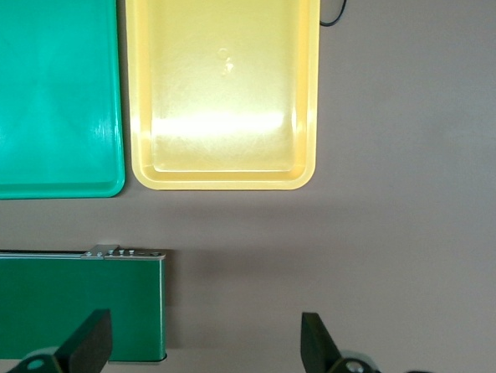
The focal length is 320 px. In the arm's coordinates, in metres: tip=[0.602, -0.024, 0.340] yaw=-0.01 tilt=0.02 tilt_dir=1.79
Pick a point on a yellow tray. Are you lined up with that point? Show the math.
Yellow tray: pixel (223, 69)
Where the gripper would land: (222, 219)
Gap right in the image ≈ 0.006 m
Gap up in the image ≈ 0.222 m
Image right, in the arm's axes = (cos(yaw), sin(yaw)) = (cos(-0.01), sin(-0.01)) = (1.000, -0.010)
Image up, in the arm's axes = (-sin(yaw), cos(yaw)) = (0.010, 1.000)
Move = gap right × image right + gap up × image up = 0.006 × (1.000, -0.010) + 0.222 × (0.010, 1.000) = (0.008, 0.222) m
Target = tip + move = (0.602, -0.024) + (0.008, 0.222) = (0.610, 0.198) m
Distance to move = √(0.008² + 0.222²) = 0.222 m
Lined up (within 0.02 m)? 0.222 ≥ 0.02, so no
